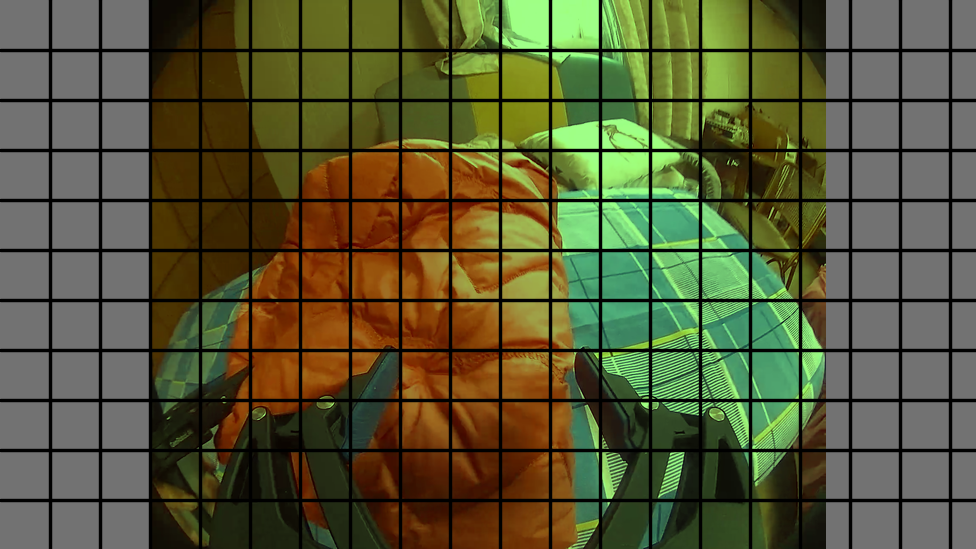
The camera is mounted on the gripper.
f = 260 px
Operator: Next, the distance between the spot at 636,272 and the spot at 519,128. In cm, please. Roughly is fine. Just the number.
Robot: 83
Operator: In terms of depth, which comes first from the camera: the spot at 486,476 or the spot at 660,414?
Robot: spot at 660,414
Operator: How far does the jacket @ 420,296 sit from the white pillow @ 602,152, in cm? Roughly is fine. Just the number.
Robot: 74
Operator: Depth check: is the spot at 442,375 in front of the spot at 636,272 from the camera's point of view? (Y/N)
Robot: Y
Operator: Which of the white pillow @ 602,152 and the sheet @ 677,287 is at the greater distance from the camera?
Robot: white pillow
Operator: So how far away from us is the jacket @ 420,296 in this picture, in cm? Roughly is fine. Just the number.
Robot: 12
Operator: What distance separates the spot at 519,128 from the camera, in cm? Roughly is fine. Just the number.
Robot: 89
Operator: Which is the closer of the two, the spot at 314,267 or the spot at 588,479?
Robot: spot at 314,267
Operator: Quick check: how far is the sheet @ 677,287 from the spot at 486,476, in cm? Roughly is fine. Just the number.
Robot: 33
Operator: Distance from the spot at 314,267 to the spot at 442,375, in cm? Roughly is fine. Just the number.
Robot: 10
